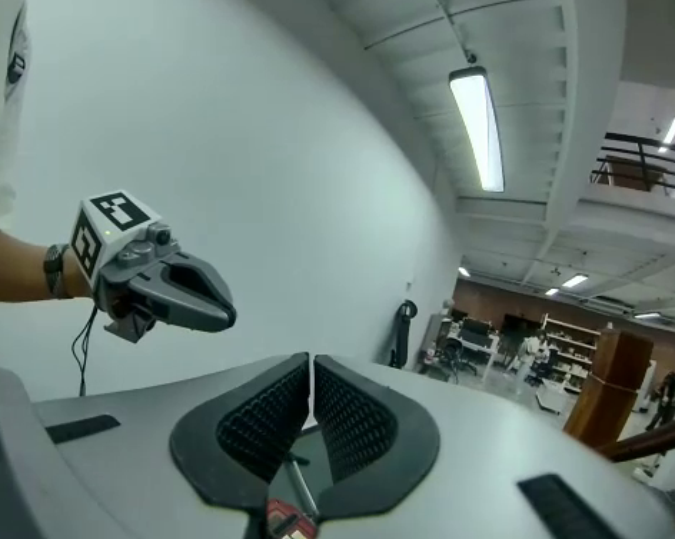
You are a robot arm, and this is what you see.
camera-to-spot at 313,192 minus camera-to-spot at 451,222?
-1574 mm

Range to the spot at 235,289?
786 mm

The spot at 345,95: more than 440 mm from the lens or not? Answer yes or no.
yes

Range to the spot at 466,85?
730 mm

